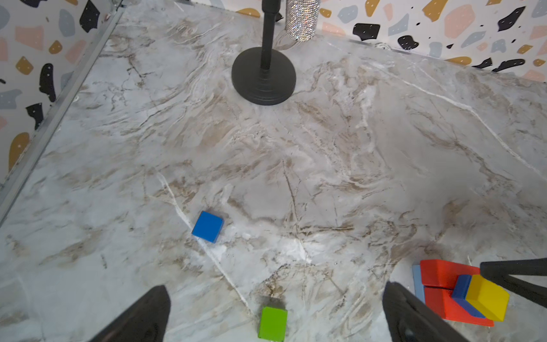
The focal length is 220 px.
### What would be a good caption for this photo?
Colourful blocks on a table, with a dark gripper reaching in from the right.

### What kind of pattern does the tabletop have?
marble veining

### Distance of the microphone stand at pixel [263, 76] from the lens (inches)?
Approximately 14.8 inches.

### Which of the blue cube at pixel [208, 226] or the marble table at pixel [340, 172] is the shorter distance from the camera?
The blue cube.

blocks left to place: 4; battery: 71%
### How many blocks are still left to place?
4 blocks

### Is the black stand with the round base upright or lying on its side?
upright

